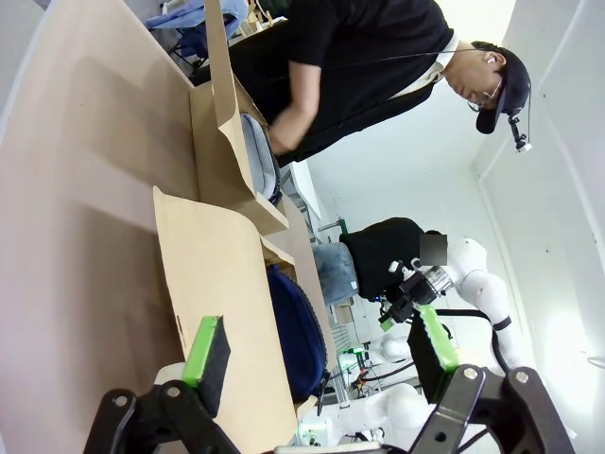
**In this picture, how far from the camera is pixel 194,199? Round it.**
47 centimetres.

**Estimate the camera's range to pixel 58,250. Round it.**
22 centimetres.

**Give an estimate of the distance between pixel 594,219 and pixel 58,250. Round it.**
333 centimetres.

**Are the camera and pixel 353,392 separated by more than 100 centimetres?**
Yes.

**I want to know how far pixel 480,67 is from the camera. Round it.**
73 centimetres.

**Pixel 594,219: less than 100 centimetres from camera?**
No.

